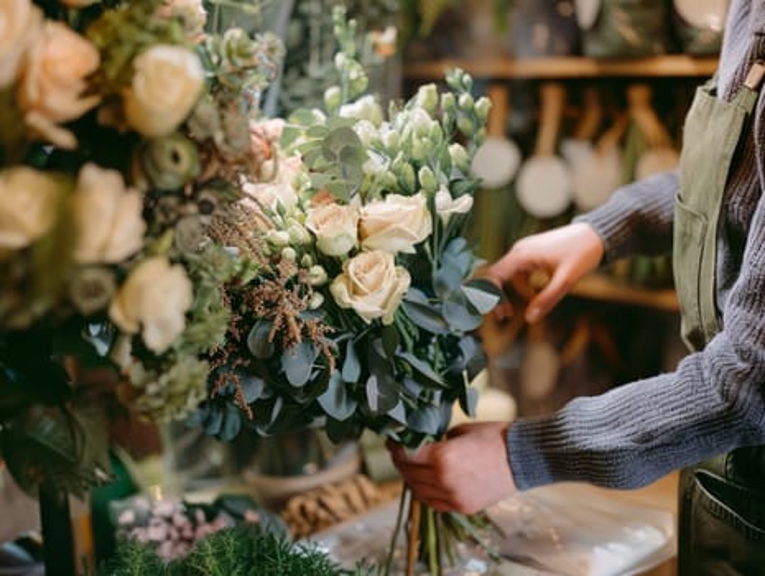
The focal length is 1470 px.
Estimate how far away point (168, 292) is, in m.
1.05
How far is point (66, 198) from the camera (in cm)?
101.8
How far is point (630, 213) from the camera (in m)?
1.62
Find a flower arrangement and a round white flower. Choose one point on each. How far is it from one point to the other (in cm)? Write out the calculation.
Flower arrangement: at (354, 267), depth ≈ 128.7 cm
Round white flower: at (58, 83), depth ≈ 103.1 cm
Difference in the image plane ≈ 23.9 cm
Depth difference = 128.7 - 103.1 = 25.6 cm
Straight-line distance = sqrt(difference in the image plane^2 + depth difference^2) = sqrt(23.9^2 + 25.6^2) = 35.0 cm
